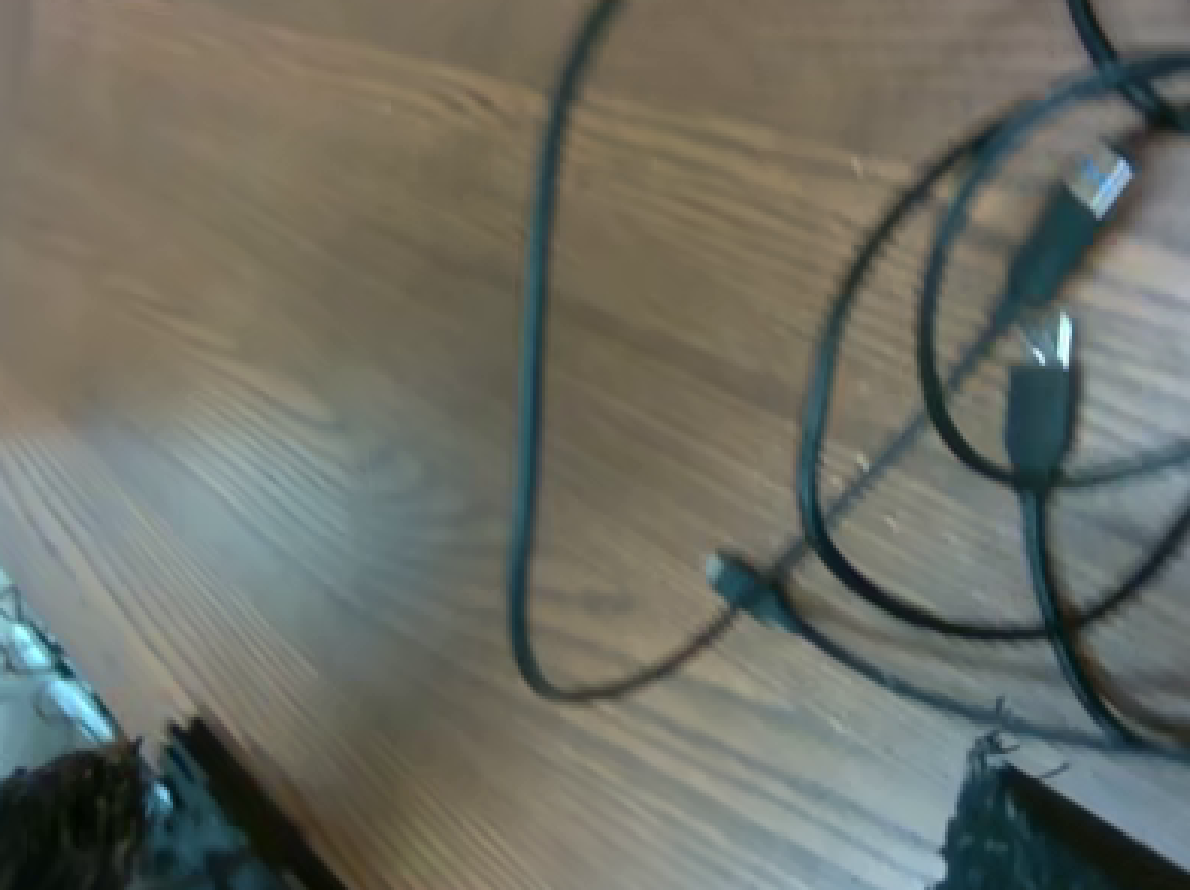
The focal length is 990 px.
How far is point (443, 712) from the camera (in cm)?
41.5
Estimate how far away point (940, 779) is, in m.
0.28
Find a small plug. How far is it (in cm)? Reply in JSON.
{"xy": [1040, 407], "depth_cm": 25.4}
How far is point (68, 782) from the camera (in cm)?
8.0
